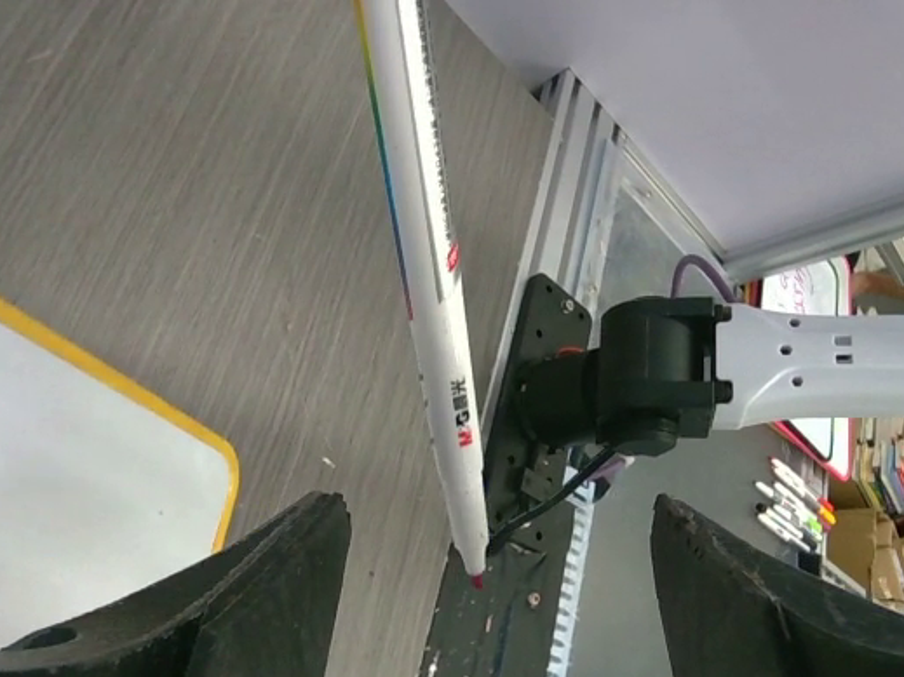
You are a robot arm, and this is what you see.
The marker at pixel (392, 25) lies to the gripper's left.
